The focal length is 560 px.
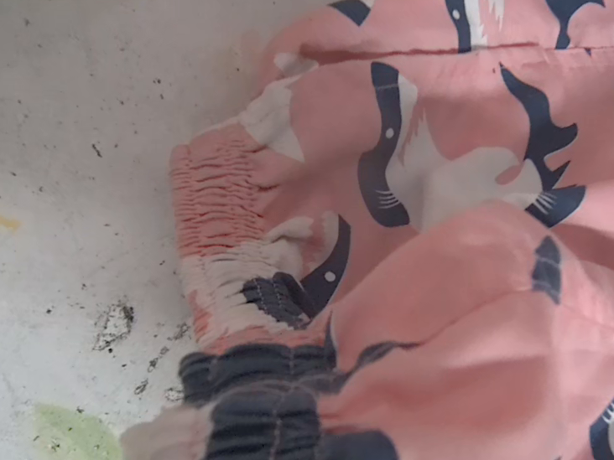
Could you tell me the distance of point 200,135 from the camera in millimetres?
226

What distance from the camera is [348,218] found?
0.730ft

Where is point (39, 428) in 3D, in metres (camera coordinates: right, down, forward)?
(-0.094, 0.068, 0.210)

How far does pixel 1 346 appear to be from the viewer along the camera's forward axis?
20.8 cm

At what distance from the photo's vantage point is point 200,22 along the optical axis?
235mm

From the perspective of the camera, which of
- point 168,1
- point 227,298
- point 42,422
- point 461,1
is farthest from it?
point 461,1

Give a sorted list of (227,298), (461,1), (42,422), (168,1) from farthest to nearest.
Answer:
(461,1), (168,1), (42,422), (227,298)

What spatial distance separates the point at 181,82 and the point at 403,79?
9.1 cm

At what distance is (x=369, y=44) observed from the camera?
0.811 feet

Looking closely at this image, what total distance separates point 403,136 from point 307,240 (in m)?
0.06

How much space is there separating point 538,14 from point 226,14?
0.500ft

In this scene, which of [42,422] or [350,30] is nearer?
[42,422]

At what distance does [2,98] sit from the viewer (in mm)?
212

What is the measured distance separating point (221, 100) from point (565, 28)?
0.18m

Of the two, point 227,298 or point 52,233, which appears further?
point 52,233

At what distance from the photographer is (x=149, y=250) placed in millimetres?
225

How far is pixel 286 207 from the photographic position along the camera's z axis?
0.22 m

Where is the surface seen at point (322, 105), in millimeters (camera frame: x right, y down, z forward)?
(8, -44, 228)

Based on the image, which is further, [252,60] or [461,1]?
[461,1]

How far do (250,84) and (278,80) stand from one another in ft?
0.04

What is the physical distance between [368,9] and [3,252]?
0.545 ft

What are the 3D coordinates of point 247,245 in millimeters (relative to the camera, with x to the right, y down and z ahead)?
(-19, 6, 196)

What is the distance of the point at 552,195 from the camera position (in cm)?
23.9
